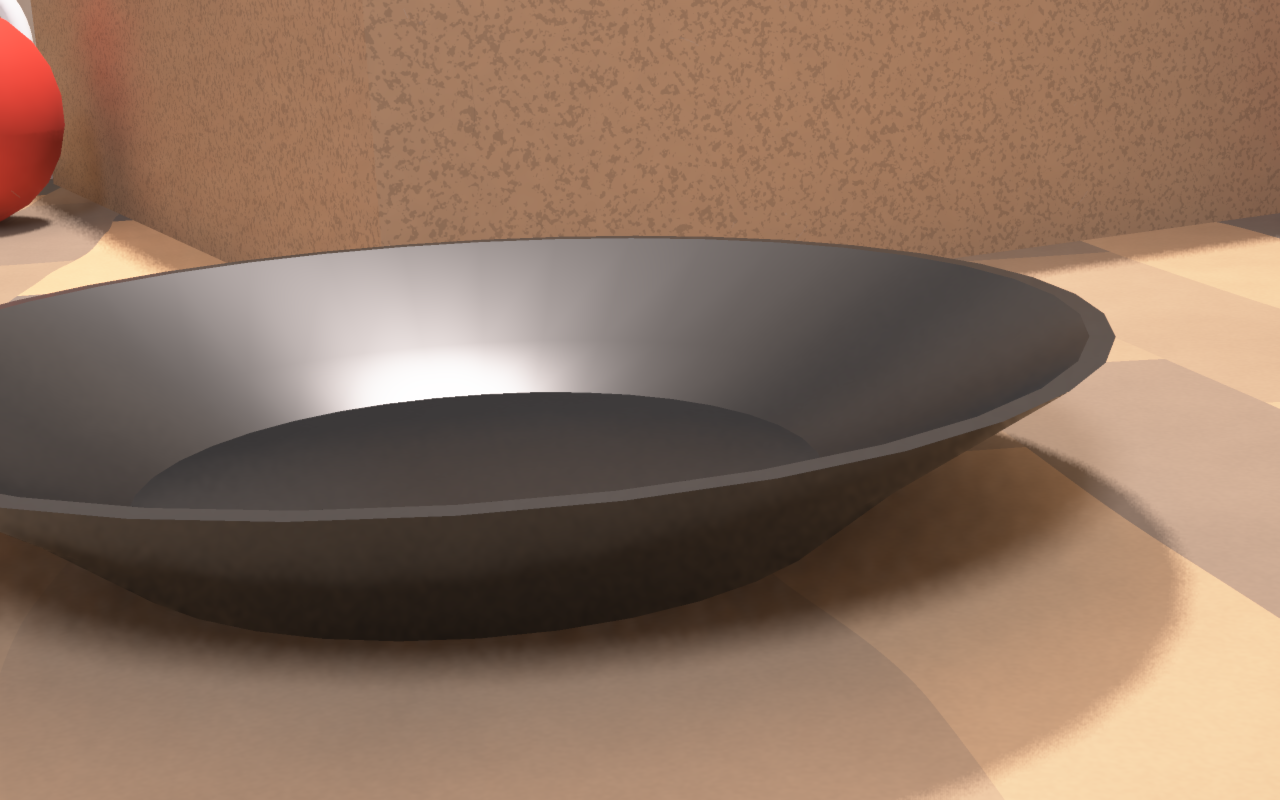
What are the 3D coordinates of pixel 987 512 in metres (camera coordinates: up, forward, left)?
(-0.014, 0.205, -0.044)

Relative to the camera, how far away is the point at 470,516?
0.134 meters

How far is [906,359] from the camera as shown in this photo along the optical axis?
231 millimetres

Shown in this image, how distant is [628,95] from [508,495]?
0.160 meters

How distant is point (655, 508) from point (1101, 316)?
8.6cm

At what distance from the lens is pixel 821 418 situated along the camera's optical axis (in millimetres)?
230

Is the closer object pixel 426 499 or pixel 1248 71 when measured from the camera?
pixel 426 499

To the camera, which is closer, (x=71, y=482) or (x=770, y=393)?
(x=71, y=482)

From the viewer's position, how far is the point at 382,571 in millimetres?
149

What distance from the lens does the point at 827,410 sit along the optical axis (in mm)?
231

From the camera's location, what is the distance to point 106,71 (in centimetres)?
54.2

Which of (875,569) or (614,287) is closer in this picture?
(875,569)

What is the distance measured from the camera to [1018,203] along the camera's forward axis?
40.4 centimetres

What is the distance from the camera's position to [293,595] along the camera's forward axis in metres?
0.159

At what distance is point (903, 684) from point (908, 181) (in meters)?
0.248

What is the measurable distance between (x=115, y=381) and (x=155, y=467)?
2.3cm

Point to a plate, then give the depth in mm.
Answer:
(503, 421), 243 mm

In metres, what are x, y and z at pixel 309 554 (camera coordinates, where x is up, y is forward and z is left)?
(-0.014, 0.143, 0.029)
